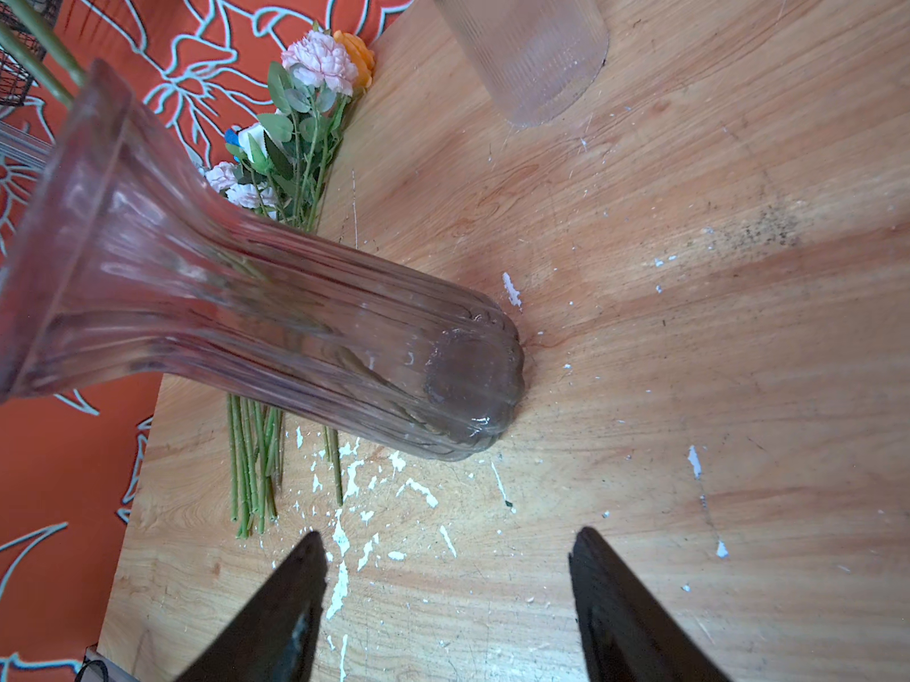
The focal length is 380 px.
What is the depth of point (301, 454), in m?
0.369
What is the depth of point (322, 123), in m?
0.470
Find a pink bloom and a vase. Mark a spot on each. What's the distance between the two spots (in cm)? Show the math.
Pink bloom: pixel (318, 62), depth ≈ 41.5 cm
Vase: pixel (147, 278), depth ≈ 9.9 cm
Difference in the image plane ≈ 26.7 cm
Depth difference = 41.5 − 9.9 = 31.6 cm
Straight-line distance = √(difference in the image plane² + depth difference²) = √(26.7² + 31.6²) = 41.4 cm
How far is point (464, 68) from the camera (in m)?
0.369
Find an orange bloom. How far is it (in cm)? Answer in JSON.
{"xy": [359, 53], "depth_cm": 46.1}
